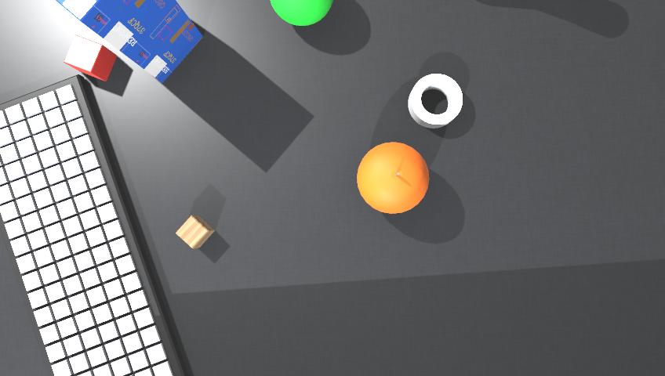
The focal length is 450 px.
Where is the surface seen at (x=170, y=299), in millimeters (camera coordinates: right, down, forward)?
(-170, 117, 468)

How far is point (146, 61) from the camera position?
431 mm

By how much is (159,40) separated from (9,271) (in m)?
0.294

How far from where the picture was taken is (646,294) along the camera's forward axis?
1.507 ft

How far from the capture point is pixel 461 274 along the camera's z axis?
46.4cm

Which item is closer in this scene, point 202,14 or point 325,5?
point 325,5

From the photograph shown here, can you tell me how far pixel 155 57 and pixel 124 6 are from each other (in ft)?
0.278

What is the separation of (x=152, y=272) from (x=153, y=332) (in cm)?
6.0

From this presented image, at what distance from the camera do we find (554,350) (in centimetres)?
45.7

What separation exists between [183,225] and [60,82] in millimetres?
204

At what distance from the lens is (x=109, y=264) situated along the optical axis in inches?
17.88

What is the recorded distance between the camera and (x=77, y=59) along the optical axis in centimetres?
45.5

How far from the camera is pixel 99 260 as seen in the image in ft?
1.492

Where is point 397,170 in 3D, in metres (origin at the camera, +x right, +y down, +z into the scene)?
(0.060, -0.016, 0.407)

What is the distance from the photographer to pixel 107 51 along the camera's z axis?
1.529 feet

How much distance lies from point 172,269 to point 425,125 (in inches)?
12.06

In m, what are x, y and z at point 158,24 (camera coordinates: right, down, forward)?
(-0.159, -0.150, 0.408)

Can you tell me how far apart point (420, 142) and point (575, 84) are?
0.580 feet

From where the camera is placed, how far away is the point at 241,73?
18.99 inches
